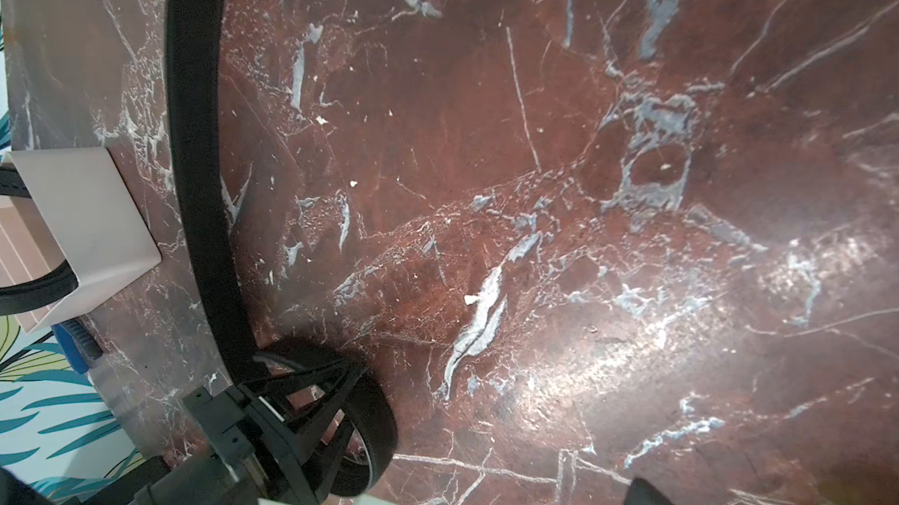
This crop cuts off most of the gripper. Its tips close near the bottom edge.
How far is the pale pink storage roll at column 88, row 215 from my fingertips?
~42.3 cm
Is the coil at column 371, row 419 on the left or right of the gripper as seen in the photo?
left
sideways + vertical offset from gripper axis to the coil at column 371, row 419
left: 5.1 cm, then down: 11.6 cm
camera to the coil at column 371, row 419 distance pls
~27.4 cm
